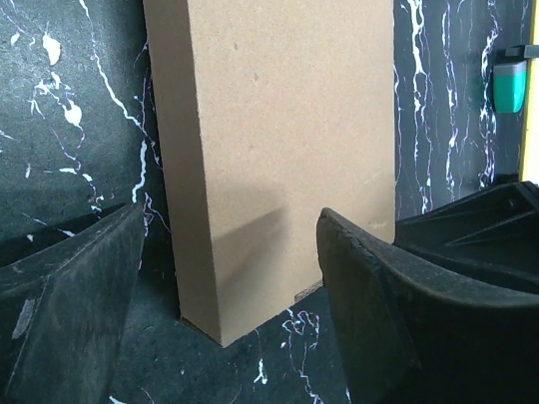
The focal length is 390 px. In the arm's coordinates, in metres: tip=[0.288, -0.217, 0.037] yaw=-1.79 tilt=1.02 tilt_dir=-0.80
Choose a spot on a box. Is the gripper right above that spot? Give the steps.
Box: pixel (278, 105)
Where the gripper would land: (226, 216)
Gap right in the image ≈ 0.019 m
Gap up in the image ≈ 0.042 m
Image right, in the arm's axes = (cos(yaw), sin(yaw)) = (cos(-1.79), sin(-1.79)) = (-0.217, -0.976)
Image up, in the arm's axes = (-sin(yaw), cos(yaw)) = (0.976, -0.217)
Move = gap right × image right + gap up × image up = 0.019 × (-0.217, -0.976) + 0.042 × (0.976, -0.217) = (0.037, -0.028) m
New position = tip + move = (0.288, -0.217) + (0.037, -0.028) = (0.325, -0.245) m
Distance to move = √(0.037² + (-0.028)²) = 0.046 m
Lined up (within 0.02 m)? 0.046 ≥ 0.02, so no
